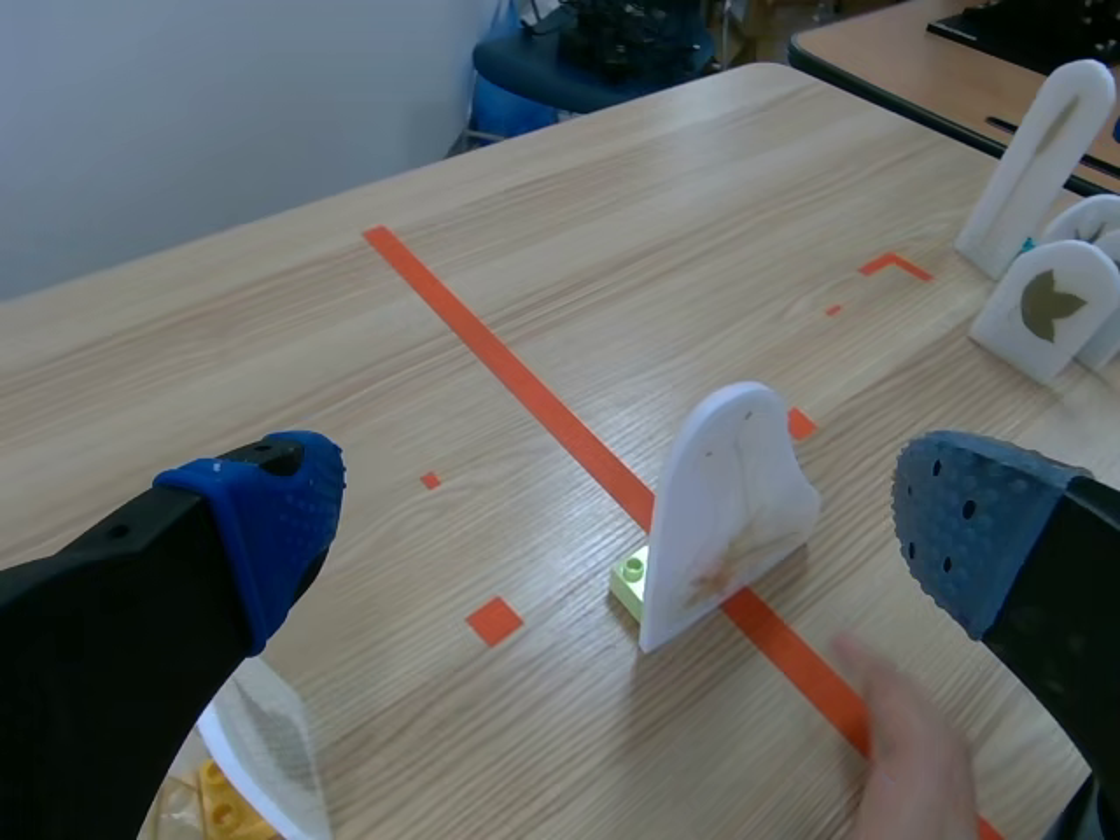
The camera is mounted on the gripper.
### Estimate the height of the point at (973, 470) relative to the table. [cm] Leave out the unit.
23.6

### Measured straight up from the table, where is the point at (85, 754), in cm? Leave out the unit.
23.4

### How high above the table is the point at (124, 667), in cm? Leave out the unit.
23.4

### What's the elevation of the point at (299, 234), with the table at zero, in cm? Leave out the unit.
0.0

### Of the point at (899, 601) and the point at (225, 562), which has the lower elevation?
point at (899, 601)

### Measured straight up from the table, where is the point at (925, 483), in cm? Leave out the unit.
22.6

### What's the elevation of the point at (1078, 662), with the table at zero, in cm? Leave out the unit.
23.2

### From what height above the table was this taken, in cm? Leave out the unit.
30.6

